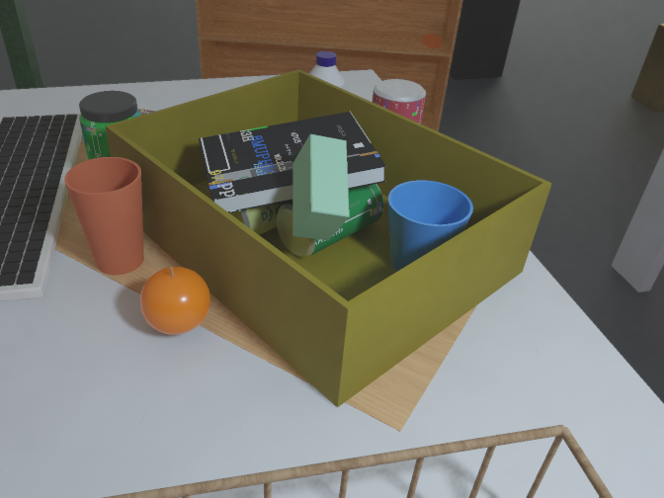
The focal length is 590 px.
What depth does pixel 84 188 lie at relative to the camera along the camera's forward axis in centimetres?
62.8

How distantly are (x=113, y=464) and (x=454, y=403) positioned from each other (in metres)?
0.298

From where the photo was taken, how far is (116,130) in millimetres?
667

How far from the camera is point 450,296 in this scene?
1.920 feet

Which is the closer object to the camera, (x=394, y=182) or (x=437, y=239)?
(x=437, y=239)

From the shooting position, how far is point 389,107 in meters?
0.821

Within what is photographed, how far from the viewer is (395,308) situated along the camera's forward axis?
0.513 meters

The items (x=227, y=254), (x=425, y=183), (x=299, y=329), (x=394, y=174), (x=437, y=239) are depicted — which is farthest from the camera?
(x=394, y=174)

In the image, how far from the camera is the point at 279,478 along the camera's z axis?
0.348 m

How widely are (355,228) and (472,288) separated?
0.159 m

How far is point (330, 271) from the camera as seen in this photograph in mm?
675

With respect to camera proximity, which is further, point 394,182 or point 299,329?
point 394,182

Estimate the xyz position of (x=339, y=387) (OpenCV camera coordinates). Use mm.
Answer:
(6, 120, 512)

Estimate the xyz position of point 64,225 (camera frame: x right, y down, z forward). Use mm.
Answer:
(-330, -29, 717)

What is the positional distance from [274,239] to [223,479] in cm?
40.0

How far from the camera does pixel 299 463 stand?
0.482 metres

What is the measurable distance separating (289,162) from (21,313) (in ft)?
1.074
